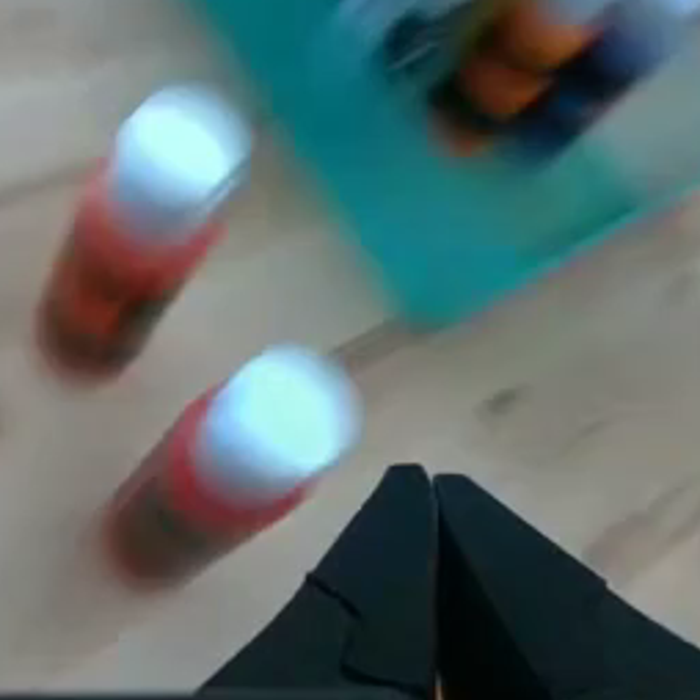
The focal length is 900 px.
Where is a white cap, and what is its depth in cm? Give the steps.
Pixel: (279, 417)
Edge pixels: (231, 376), (314, 479)
Apparent span = sqrt((314 - 231)^2 + (479 - 376)^2) = 132 px
Actual span ≈ 2.7 cm
Distance = focal length * actual span / apparent span = 900 * 2.7 / 132 = 18.4 cm
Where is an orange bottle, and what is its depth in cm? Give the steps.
Pixel: (147, 230)
Edge pixels: (81, 201), (196, 266)
Apparent span = sqrt((196 - 81)^2 + (266 - 201)^2) = 132 px
Actual span ≈ 3.1 cm
Distance = focal length * actual span / apparent span = 900 * 3.1 / 132 = 21.1 cm
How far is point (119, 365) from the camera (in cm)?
26.7
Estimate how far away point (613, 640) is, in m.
0.07
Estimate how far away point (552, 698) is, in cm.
6.0
